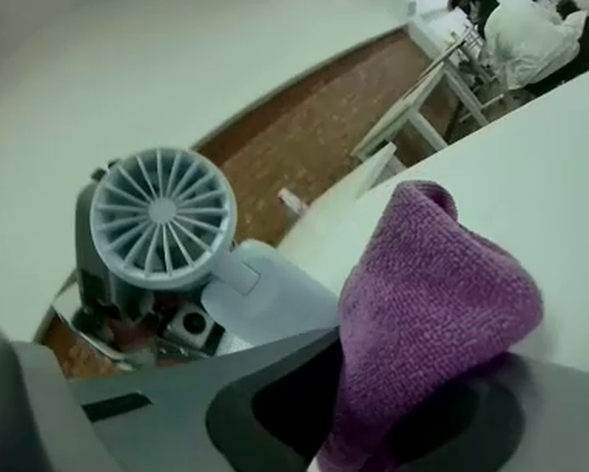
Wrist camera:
In this image, the depth of the surface at (440, 34) is roughly 2.23m.
Between the surface at (463, 57) and the surface at (269, 48), the one that lies farther from the camera is the surface at (463, 57).
The estimated depth of the surface at (319, 118) from the camera is 1.58m.
In the real scene, the surface at (269, 48) and the surface at (440, 34) are separated by 2.86m, point to point.
